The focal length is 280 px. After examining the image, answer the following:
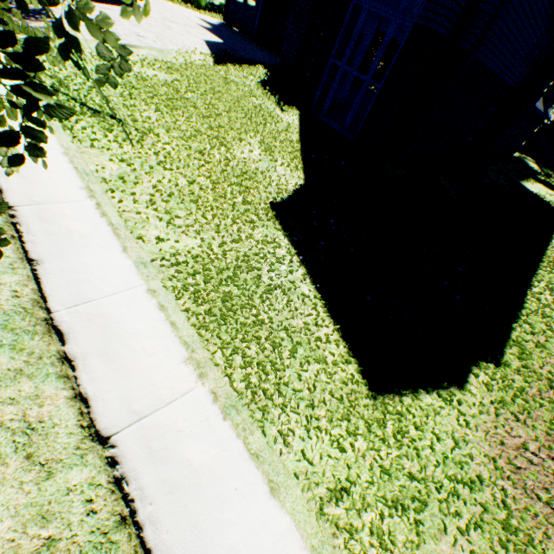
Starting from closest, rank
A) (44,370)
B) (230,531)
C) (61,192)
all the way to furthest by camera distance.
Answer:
1. (230,531)
2. (44,370)
3. (61,192)

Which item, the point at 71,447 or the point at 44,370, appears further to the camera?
the point at 44,370

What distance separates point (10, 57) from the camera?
1069mm

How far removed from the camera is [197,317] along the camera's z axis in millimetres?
4215

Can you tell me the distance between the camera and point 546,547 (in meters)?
3.63

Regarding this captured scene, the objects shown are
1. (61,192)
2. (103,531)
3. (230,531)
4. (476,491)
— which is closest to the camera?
(103,531)

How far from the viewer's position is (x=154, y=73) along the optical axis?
1004 centimetres

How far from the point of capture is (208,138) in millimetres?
8312

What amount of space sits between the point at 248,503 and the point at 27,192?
575cm

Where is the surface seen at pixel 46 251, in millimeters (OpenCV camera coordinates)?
(-3383, -375, 4062)

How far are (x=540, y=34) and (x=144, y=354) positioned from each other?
58.9 feet

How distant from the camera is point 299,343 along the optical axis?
14.8 feet

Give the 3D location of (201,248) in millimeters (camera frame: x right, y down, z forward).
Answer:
(-1447, -554, 5293)

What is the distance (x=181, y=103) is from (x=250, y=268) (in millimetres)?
7223

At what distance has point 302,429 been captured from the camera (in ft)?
12.0

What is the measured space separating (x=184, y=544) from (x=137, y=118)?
9268 mm

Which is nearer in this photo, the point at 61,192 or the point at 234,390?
the point at 234,390

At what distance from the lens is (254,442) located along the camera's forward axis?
3.28 metres

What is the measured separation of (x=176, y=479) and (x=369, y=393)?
113 inches

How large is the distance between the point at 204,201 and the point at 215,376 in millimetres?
4043

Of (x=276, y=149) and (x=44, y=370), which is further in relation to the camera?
(x=276, y=149)

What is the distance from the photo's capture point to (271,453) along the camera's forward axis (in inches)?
130

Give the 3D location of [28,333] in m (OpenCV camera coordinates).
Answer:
(-2.92, 0.67, 3.25)
